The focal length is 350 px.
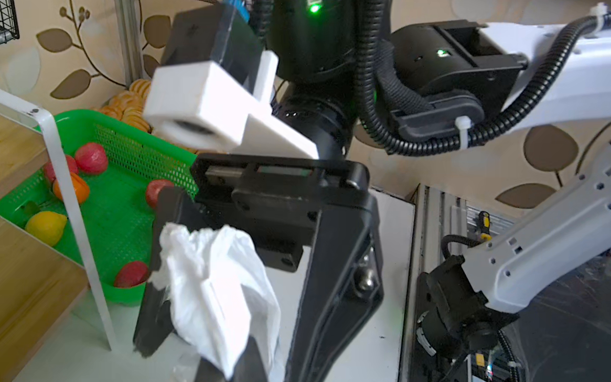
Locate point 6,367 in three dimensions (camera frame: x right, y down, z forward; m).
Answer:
(-0.267, 0.150, 0.279)

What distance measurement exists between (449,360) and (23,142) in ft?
1.87

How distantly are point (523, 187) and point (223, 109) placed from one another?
773mm

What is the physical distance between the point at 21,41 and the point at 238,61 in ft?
2.13

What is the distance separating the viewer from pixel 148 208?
604 mm

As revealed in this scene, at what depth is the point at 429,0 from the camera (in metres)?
0.59

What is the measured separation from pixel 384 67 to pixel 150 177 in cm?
54.7

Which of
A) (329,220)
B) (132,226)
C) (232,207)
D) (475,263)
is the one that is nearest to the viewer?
(329,220)

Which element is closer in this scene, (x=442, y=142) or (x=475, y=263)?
(x=442, y=142)

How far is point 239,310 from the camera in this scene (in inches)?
3.42

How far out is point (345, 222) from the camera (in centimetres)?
16.0

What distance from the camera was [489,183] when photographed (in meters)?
0.78

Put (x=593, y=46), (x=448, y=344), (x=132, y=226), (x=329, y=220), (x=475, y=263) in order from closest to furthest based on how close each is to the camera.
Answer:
(x=329, y=220), (x=593, y=46), (x=475, y=263), (x=448, y=344), (x=132, y=226)

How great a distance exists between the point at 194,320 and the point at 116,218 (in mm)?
585

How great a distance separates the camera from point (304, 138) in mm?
186

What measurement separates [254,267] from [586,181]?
40.6cm

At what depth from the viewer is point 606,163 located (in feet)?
1.26

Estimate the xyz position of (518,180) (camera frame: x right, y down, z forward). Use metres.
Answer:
(0.386, -0.024, 0.758)

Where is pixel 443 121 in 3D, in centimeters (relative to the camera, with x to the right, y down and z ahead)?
(7.9, -4.0, 22.8)

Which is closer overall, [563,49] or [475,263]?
[563,49]

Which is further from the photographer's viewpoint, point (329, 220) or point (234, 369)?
point (329, 220)

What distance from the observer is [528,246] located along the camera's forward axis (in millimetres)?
433

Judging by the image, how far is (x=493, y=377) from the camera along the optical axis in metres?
0.57
